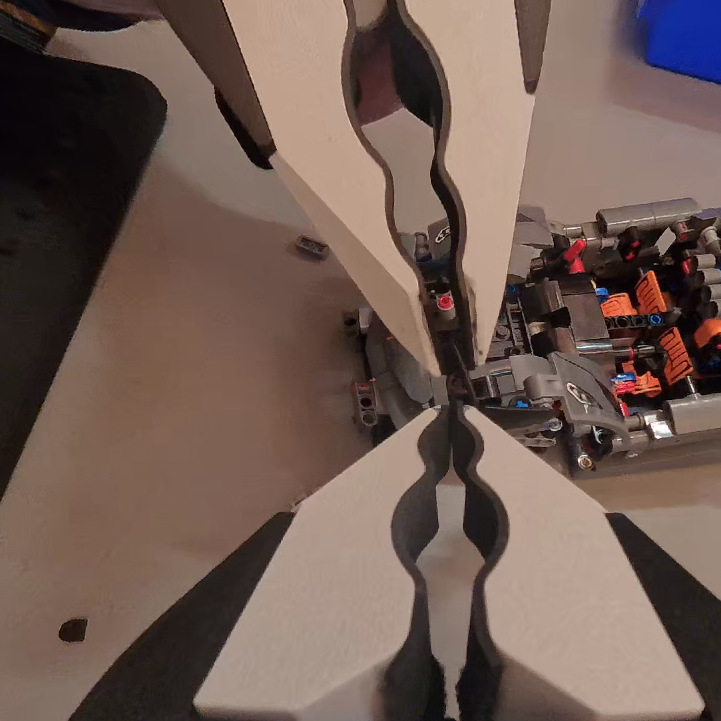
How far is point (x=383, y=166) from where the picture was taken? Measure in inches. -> 5.4 inches, roughly.
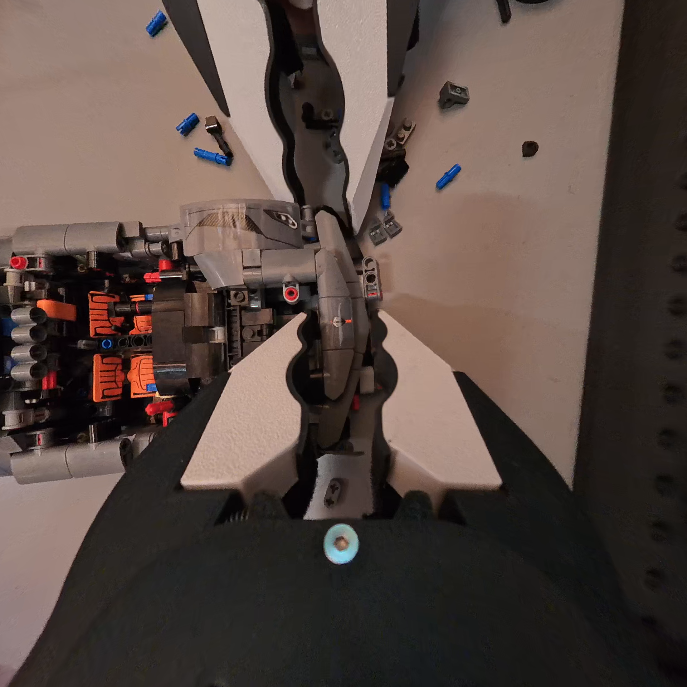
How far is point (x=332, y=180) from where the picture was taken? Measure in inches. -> 7.1 inches, roughly.
